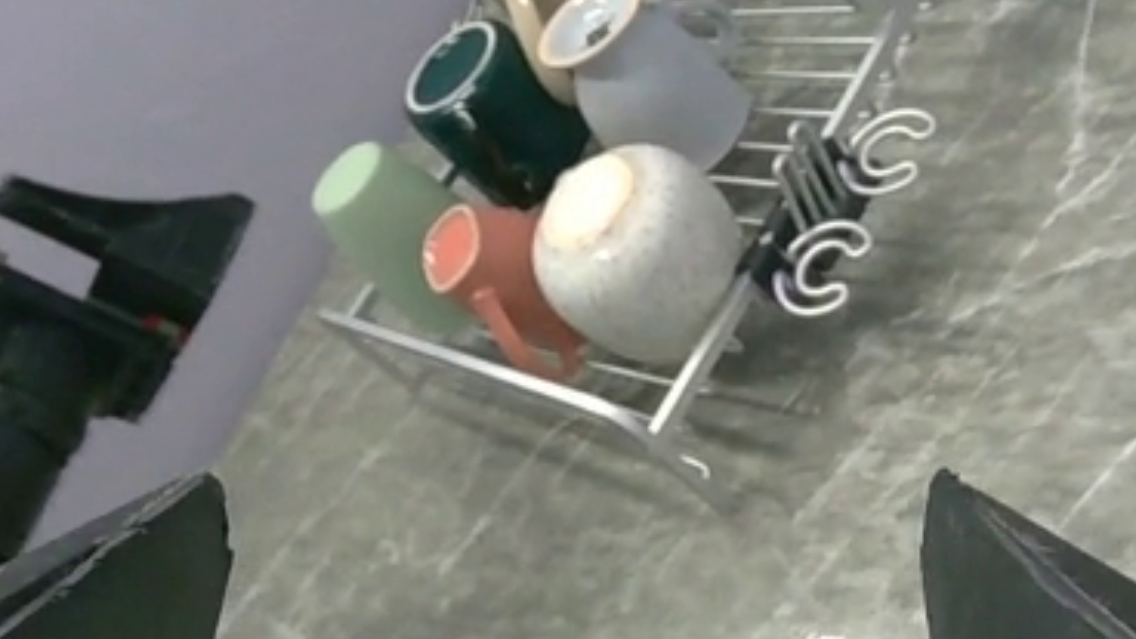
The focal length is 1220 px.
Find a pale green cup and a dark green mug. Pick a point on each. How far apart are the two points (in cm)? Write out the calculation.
Pale green cup: pixel (378, 205), depth ≈ 67.2 cm
Dark green mug: pixel (480, 106), depth ≈ 70.3 cm
Gap across the image ≈ 8.1 cm
Depth gap = 70.3 − 67.2 = 3.1 cm
Straight-line distance = √(gap across the image² + depth gap²) = √(8.1² + 3.1²) = 8.7 cm
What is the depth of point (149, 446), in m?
0.903
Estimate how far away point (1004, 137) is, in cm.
60.6
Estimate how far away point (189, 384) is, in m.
0.918
